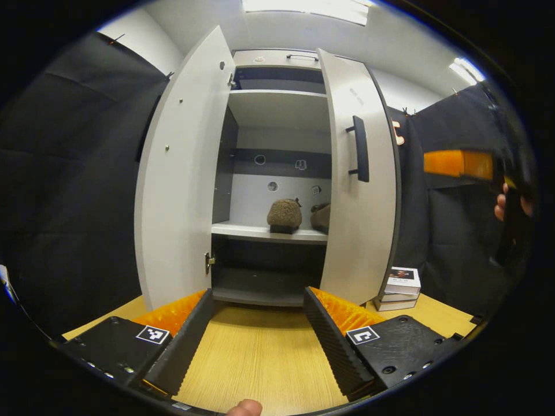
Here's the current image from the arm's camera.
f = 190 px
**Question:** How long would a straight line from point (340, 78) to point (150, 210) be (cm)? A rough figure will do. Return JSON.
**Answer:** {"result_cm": 62}

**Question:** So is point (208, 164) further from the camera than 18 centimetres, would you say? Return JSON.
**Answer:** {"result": true}

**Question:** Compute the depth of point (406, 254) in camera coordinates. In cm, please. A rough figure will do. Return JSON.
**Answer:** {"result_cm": 92}

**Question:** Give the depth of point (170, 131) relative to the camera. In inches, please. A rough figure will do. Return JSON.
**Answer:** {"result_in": 9}

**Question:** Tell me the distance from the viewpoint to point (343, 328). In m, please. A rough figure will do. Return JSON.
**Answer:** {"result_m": 0.08}

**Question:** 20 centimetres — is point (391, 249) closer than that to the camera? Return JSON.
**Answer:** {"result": false}

